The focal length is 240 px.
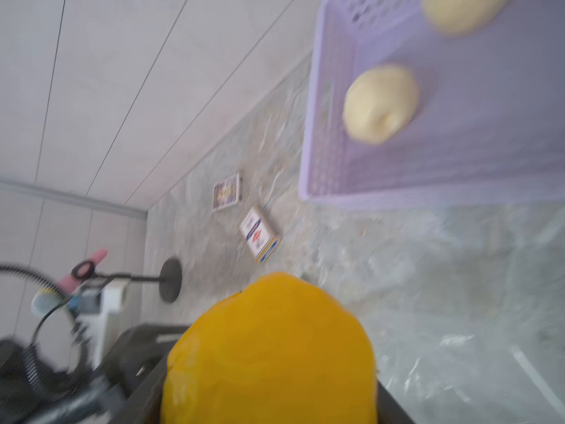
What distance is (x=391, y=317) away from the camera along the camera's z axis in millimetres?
277

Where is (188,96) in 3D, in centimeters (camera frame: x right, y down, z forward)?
(-20.7, -23.3, 50.9)

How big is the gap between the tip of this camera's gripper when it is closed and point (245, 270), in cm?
37.1

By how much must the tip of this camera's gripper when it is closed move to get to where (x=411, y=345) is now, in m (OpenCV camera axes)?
(0.144, 0.077, 0.168)

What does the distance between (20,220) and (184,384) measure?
0.964 m

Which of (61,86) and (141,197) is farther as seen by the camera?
(141,197)

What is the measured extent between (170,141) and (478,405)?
0.701 metres

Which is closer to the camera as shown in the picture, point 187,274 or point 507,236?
point 507,236

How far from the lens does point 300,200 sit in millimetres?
396

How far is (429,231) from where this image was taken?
0.271m

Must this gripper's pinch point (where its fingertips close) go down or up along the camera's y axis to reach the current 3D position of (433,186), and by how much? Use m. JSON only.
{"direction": "up", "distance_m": 0.075}

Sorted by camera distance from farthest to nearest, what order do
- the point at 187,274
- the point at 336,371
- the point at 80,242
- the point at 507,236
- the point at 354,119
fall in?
the point at 80,242
the point at 187,274
the point at 354,119
the point at 507,236
the point at 336,371

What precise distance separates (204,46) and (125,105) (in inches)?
8.95

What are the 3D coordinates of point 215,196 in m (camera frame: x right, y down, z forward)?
(-0.162, -0.031, 0.551)

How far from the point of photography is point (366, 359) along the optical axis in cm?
6.8

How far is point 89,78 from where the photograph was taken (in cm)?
43.9

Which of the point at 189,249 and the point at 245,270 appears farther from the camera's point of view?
the point at 189,249

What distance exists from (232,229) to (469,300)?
391 millimetres

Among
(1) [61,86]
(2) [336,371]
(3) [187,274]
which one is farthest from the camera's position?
(3) [187,274]

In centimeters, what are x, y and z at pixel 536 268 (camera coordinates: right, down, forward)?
(21.0, 4.5, 21.7)

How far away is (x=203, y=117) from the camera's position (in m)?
0.562

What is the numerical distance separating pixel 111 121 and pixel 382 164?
591 mm

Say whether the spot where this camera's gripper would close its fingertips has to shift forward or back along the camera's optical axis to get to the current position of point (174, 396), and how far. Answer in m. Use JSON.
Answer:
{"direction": "back", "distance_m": 0.032}

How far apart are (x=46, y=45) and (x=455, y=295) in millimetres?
678

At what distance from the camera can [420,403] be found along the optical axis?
244 millimetres

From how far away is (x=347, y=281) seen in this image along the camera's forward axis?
31.9 centimetres

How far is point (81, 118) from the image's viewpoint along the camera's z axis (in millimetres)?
513
